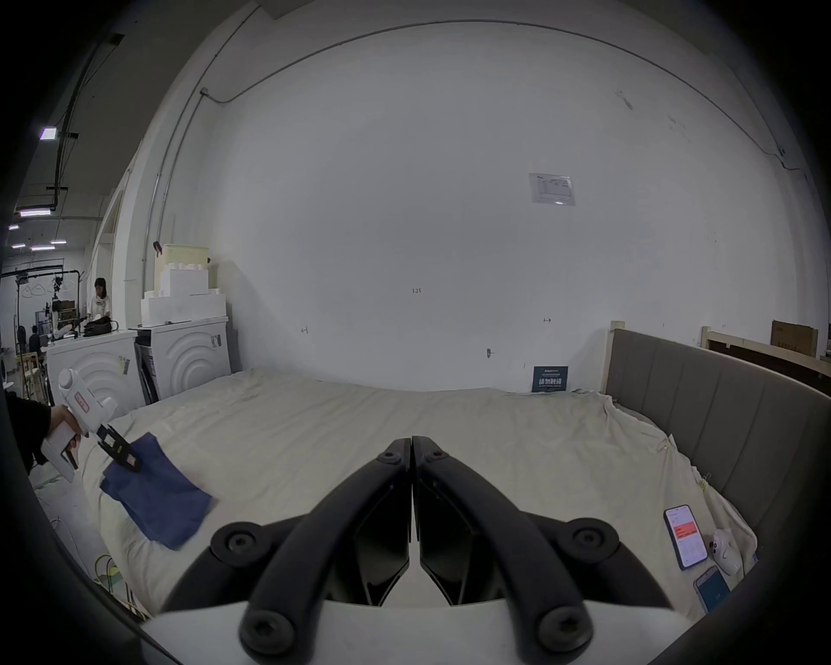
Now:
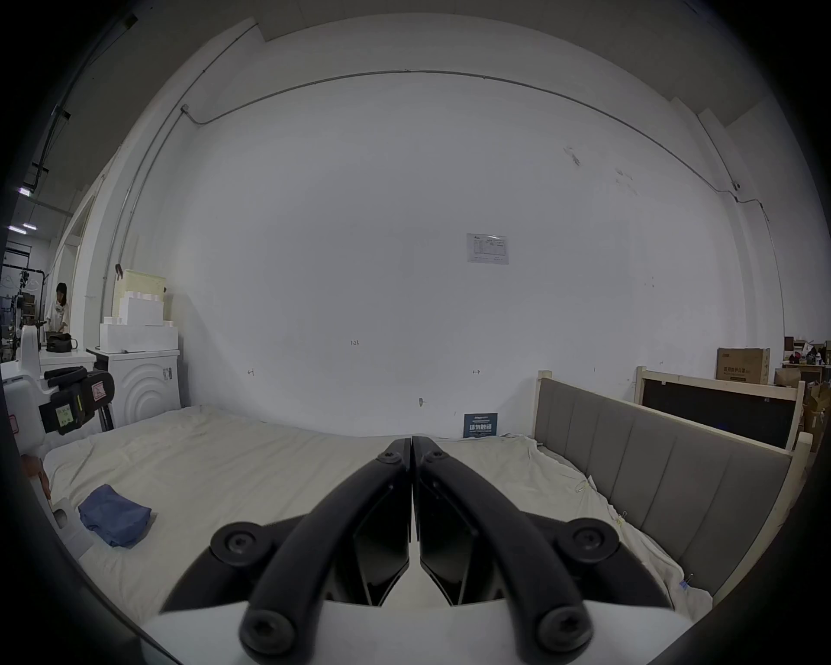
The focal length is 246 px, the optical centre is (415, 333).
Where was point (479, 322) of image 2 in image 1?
[549, 267]
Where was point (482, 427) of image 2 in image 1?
[552, 382]
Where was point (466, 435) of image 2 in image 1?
[536, 390]
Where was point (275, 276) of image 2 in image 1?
[326, 229]
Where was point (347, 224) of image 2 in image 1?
[399, 169]
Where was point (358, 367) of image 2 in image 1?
[421, 316]
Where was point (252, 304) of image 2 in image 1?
[303, 259]
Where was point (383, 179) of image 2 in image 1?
[433, 122]
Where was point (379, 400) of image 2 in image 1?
[444, 351]
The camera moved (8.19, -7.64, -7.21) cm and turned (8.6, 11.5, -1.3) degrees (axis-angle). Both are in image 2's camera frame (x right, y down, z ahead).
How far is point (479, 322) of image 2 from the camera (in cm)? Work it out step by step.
Same point in image 1: (549, 267)
Lens distortion: too large to triangulate
Estimated depth ≈ 118.9 cm
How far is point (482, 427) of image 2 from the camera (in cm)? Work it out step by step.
Same point in image 1: (552, 382)
Lens distortion: too large to triangulate
Estimated depth ≈ 117.2 cm
